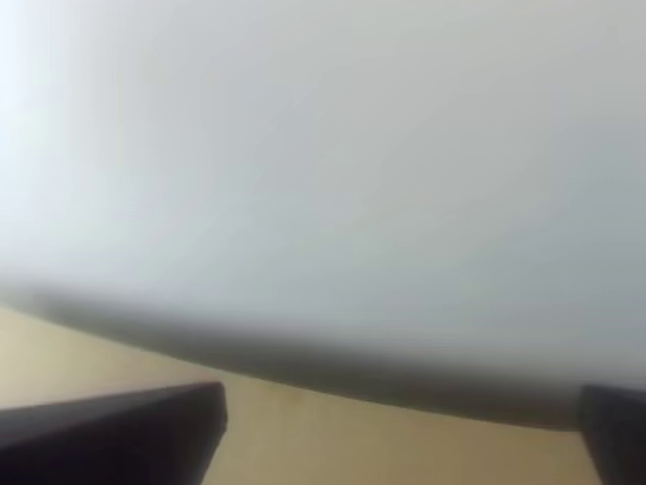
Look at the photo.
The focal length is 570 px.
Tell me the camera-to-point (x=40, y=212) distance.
73.7 centimeters
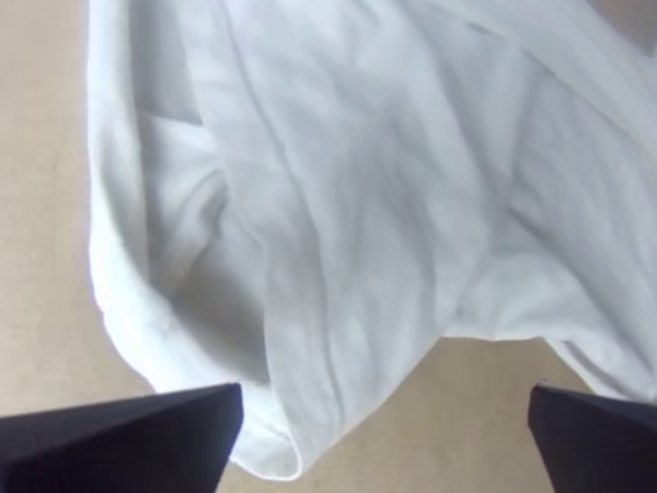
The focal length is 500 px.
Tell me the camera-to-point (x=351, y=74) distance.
21.2 centimeters
